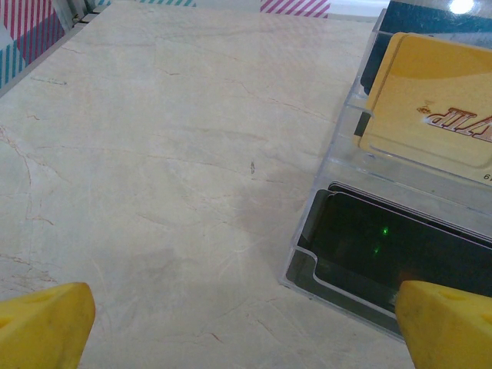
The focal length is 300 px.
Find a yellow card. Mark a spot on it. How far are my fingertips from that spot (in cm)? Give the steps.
Where the fingertips would meet: pixel (244, 299), depth ≈ 9.3 cm
Yellow card: pixel (430, 108), depth ≈ 12.5 cm
Ahead = object depth - fingertip depth = 12.5 - 9.3 = 3.2 cm
Right of the fingertips ≈ 7.8 cm
Down from the fingertips ≈ -6.8 cm
Distance = √(ahead² + right² + down²) = √(3.2² + 7.8² + (-6.8)²) = 10.8 cm
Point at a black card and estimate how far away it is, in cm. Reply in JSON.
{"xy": [400, 246], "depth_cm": 12.1}
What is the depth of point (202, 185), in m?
0.20
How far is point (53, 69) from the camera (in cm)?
28.3
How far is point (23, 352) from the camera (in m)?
0.07
